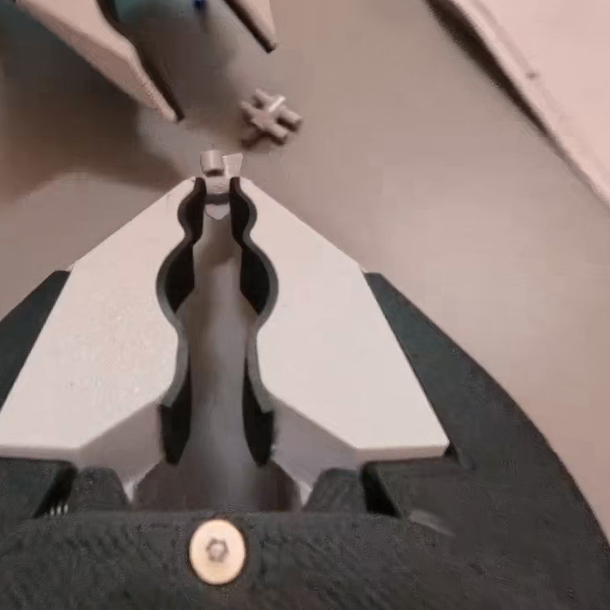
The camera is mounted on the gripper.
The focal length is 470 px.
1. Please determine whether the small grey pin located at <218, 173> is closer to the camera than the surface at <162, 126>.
yep
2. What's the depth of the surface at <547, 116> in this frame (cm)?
about 16.4 centimeters
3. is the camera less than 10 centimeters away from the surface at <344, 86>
nope
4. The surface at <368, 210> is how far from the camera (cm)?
about 16.8 centimeters
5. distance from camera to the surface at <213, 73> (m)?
about 0.193 meters
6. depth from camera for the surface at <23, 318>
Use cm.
about 7.7 centimeters
